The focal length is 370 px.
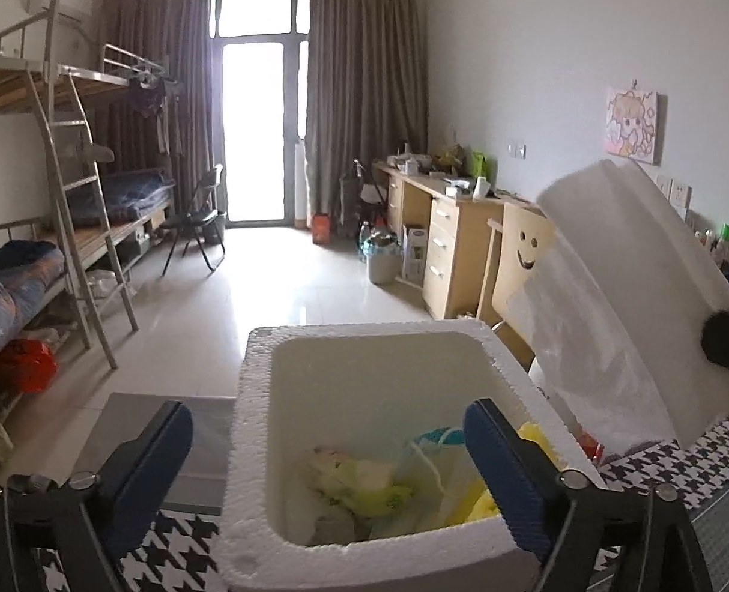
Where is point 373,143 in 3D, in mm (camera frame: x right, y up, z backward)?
(114, 1493, -3430)

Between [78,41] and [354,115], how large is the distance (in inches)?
116.23

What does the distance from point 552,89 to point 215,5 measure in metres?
3.216

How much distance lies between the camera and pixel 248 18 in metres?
2.795

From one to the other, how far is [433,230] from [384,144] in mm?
1824

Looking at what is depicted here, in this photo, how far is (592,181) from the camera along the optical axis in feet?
0.422

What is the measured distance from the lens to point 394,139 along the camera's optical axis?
11.334 feet

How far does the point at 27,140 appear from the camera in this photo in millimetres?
1759

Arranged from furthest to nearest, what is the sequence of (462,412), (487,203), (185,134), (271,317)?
(185,134), (271,317), (487,203), (462,412)

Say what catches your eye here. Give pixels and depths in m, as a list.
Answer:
- white foam box (265, 457): 0.150 m

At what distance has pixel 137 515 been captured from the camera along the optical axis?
0.198 ft

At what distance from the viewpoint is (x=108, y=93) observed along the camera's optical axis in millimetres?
1904

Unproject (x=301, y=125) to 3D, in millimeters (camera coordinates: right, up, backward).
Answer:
(-595, 1687, -3350)

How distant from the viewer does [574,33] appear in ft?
4.173

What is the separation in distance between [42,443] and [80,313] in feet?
2.535

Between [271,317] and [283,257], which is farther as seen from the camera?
[283,257]

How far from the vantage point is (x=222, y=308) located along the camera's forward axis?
2.121 m
